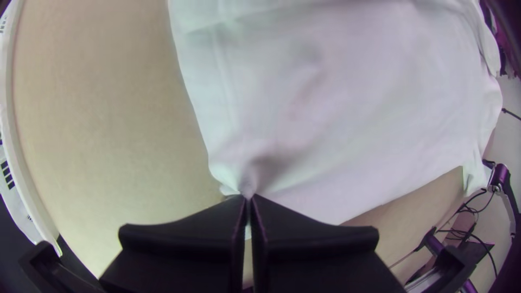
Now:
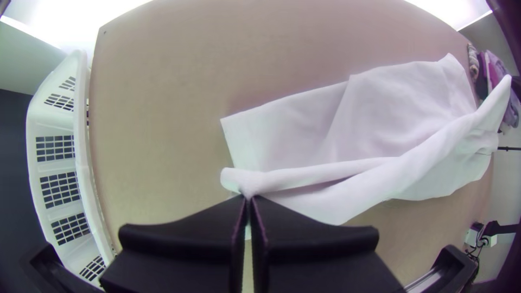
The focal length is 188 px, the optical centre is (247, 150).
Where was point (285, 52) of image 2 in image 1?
out of view
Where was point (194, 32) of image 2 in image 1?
out of view
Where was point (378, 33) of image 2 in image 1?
out of view
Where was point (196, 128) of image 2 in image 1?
out of view
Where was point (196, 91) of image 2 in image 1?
out of view
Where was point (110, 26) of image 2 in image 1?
out of view
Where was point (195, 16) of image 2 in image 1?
out of view
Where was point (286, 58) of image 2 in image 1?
out of view
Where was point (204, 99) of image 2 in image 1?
out of view
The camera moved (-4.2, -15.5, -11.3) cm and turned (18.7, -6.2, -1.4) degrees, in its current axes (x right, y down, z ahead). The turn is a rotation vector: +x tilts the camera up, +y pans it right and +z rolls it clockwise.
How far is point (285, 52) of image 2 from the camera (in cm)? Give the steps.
Match in image 1: out of view, so can't triangulate
Depth ~ 21.4 cm
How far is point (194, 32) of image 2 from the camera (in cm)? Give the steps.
Match in image 1: out of view, so can't triangulate
Depth ~ 21.7 cm
